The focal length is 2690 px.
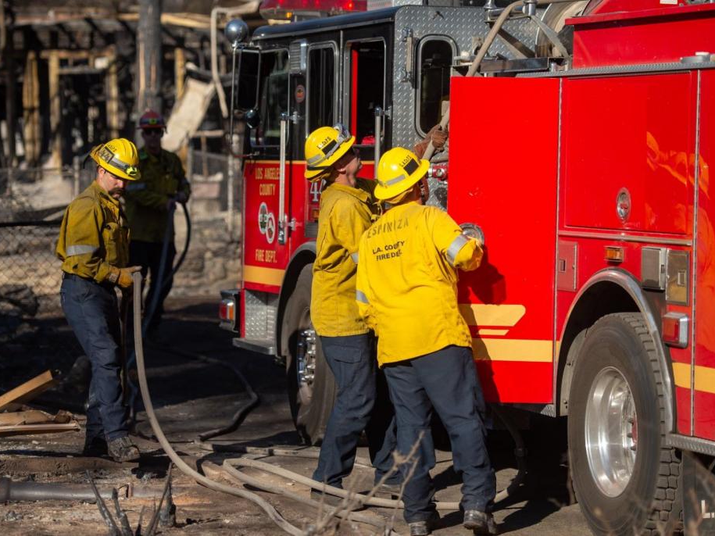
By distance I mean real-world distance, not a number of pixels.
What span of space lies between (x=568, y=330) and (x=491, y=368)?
57 centimetres

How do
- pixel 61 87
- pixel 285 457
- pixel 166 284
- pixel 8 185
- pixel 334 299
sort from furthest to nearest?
pixel 61 87 → pixel 8 185 → pixel 166 284 → pixel 285 457 → pixel 334 299

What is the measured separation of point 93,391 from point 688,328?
553 cm

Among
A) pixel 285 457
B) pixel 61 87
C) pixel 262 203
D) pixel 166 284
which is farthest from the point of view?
pixel 61 87

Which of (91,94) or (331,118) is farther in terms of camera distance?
(91,94)

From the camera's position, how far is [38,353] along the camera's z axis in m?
24.3

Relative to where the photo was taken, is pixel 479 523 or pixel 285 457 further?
pixel 285 457

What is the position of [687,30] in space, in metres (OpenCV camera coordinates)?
(1.37, -0.99, 11.24)

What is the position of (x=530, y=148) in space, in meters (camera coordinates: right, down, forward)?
(0.83, -0.58, 12.96)

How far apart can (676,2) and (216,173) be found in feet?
123

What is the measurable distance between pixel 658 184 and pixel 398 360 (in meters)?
1.77

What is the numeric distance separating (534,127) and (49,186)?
115 ft

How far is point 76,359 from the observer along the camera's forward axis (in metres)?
23.9

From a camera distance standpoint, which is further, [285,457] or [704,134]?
[285,457]

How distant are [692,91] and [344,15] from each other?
6.90 meters

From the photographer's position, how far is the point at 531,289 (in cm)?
1301

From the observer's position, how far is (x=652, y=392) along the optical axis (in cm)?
1112

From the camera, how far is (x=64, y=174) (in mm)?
48229

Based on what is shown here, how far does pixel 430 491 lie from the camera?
41.1 ft

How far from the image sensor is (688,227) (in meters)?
10.9

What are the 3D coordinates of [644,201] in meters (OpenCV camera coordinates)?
(1.23, -0.28, 11.53)

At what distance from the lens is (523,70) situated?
44.9 feet

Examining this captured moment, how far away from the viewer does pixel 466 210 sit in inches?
512
